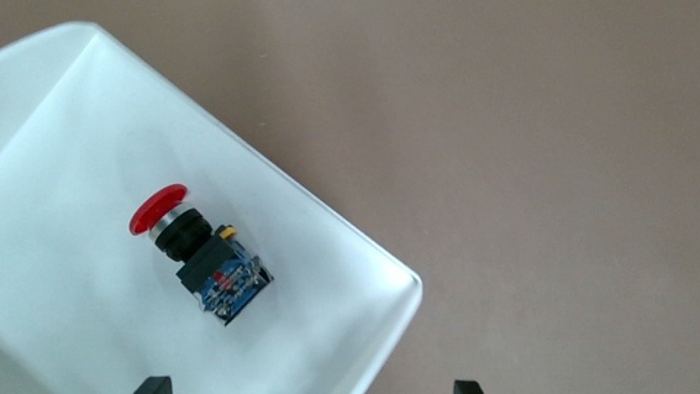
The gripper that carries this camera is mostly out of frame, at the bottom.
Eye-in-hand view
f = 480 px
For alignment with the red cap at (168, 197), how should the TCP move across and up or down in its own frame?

left: 86 millimetres, up: 60 millimetres

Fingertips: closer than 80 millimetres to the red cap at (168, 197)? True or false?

false

